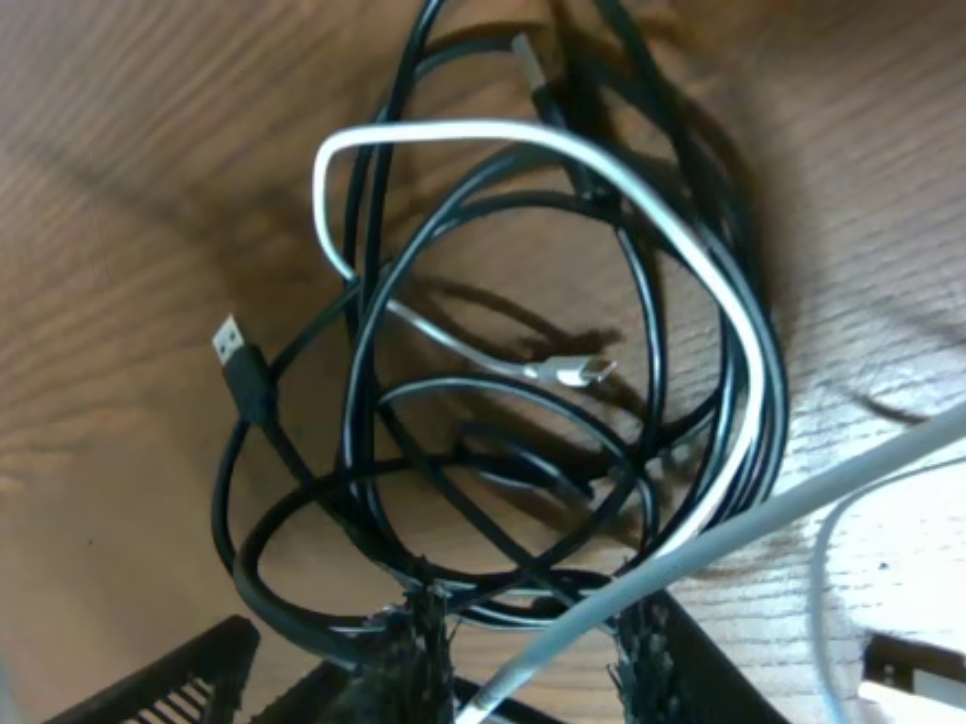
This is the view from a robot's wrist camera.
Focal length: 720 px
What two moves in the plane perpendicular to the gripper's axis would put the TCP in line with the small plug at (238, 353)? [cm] 10.2 to the left, 2.6 down
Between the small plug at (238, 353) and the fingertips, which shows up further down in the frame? the fingertips
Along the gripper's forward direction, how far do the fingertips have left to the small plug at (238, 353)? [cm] 17.7
